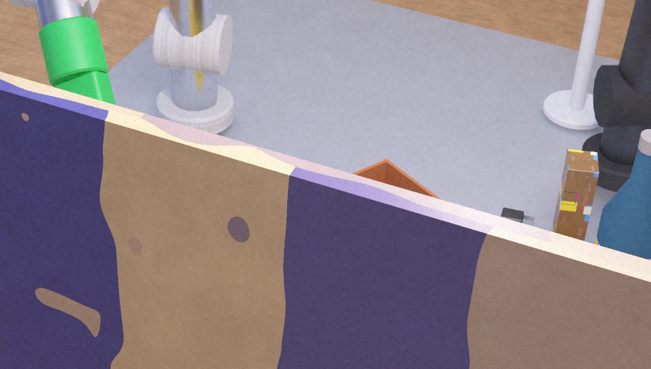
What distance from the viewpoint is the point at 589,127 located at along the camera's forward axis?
1927 mm

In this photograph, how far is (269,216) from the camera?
812mm

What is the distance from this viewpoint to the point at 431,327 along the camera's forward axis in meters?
0.807

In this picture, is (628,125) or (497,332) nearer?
(497,332)

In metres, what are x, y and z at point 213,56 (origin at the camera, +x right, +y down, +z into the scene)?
(-0.163, -0.187, 1.786)

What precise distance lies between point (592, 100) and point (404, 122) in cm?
31.4

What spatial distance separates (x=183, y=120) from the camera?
184.5 cm

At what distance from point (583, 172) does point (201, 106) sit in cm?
64.3

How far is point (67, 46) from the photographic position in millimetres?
1501

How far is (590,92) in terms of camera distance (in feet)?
6.648

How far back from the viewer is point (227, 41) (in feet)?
6.011

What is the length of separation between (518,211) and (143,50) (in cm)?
73.3

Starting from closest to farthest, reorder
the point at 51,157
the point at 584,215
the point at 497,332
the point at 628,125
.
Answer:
the point at 497,332 < the point at 51,157 < the point at 584,215 < the point at 628,125

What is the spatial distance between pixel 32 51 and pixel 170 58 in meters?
1.970

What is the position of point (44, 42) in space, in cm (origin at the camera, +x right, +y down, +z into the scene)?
(-34.8, -17.6, 151.5)

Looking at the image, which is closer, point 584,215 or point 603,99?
point 584,215

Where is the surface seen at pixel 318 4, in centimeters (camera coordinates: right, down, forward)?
(-1.3, -32.8, 223.2)

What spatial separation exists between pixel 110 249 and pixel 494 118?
3.769 ft

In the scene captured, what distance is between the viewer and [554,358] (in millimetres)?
777

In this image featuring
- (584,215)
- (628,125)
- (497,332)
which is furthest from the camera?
(628,125)

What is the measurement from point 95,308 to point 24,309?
7.4cm

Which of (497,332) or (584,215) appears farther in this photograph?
(584,215)

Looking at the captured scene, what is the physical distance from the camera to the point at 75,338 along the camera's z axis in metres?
0.969
